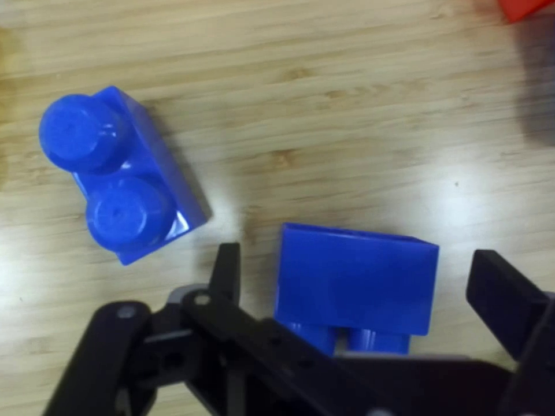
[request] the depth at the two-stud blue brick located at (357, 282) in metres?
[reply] approximately 0.17 meters
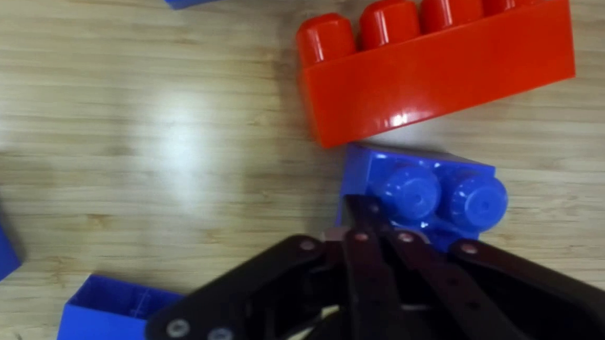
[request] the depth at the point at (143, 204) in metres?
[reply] approximately 0.20 meters
